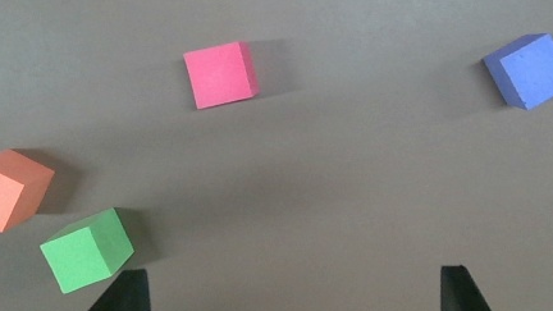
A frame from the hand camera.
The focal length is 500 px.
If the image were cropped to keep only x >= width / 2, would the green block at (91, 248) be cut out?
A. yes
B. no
A
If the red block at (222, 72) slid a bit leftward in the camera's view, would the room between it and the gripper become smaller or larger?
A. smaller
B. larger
B
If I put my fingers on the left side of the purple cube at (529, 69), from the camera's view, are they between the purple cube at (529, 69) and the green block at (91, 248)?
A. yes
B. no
A
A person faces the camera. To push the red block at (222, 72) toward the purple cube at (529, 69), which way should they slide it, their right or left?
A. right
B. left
B
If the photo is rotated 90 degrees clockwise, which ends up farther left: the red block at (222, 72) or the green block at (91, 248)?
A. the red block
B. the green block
B
